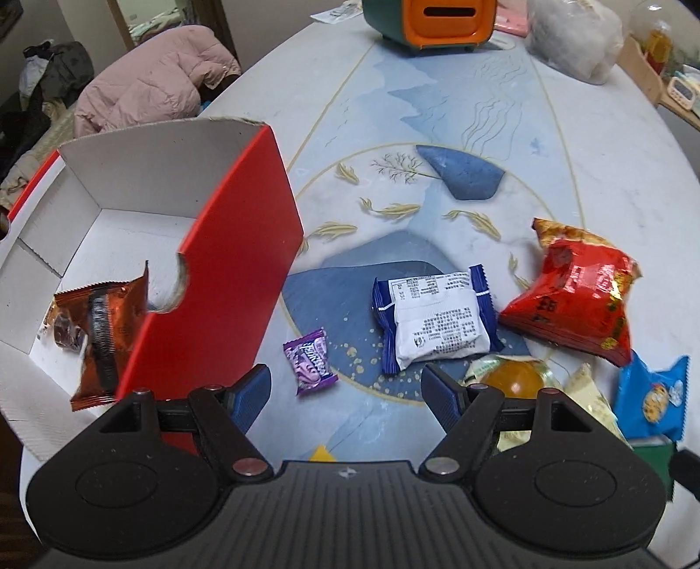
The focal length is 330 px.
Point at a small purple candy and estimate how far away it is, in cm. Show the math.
Position in the image: (310, 356)
Opposite edges: (292, 369), (327, 357)
Apparent size = sqrt((327 - 292)^2 + (369 - 357)^2) = 37 px
True size ≈ 2.3 cm
Distance from the camera = focal length * true size / apparent size = 330 * 2.3 / 37 = 20.5 cm
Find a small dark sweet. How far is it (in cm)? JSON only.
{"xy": [65, 335], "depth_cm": 20.4}
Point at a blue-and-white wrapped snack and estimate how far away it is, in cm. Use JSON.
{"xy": [435, 317], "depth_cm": 19.8}
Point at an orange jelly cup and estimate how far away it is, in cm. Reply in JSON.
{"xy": [516, 379], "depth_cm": 16.3}
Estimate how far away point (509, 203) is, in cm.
25.6
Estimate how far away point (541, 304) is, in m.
0.176
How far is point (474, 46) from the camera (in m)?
0.400
